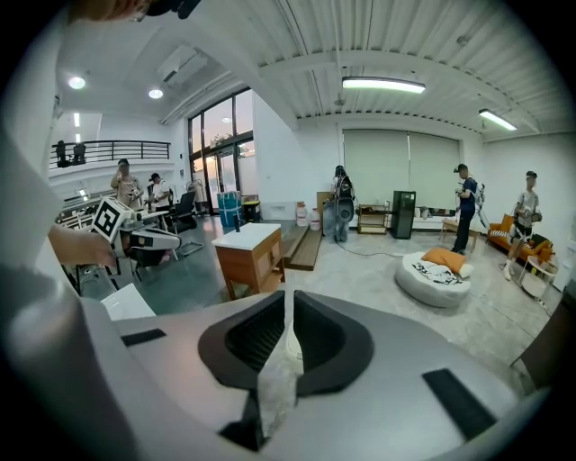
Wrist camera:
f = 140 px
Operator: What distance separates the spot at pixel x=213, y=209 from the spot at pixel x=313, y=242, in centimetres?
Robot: approx 447.4 centimetres
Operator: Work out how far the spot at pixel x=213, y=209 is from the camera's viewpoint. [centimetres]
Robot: Roughly 513.0 centimetres.
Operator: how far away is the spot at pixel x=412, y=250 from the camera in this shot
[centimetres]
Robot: The camera is 201.5 centimetres from the spot at pixel x=412, y=250.
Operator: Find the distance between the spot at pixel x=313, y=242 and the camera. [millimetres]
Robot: Approximately 2591 millimetres.
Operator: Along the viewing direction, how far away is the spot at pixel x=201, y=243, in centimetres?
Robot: 228.8 centimetres or so.
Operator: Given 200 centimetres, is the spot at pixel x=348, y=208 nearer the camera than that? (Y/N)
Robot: N.
